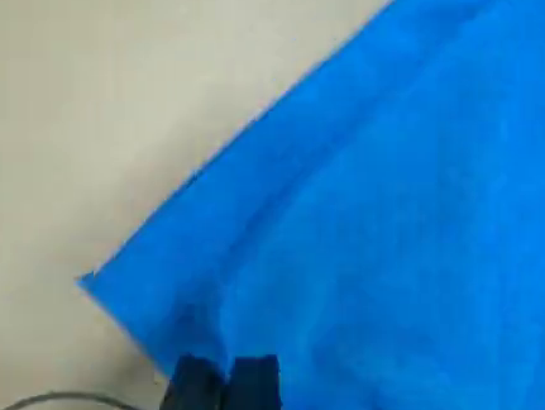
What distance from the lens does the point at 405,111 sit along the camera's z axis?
225 mm

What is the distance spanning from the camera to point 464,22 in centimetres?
22.2

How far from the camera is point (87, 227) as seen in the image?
22.6 cm

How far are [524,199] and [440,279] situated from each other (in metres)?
0.054

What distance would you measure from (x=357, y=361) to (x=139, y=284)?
111 mm

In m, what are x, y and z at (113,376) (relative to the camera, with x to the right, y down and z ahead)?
(-0.079, 0.085, 0.235)

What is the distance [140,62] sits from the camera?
0.720 feet

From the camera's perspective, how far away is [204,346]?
0.232 metres

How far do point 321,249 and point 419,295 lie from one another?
0.173 ft

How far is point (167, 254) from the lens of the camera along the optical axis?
0.744 ft

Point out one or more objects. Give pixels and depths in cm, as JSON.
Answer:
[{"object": "blue towel", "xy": [445, 224], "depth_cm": 23.2}]

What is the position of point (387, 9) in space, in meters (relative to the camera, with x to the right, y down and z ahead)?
(0.051, -0.086, 0.221)

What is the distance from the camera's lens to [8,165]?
0.220 m

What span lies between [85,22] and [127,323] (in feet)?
0.456

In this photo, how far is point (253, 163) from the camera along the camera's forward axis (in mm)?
224
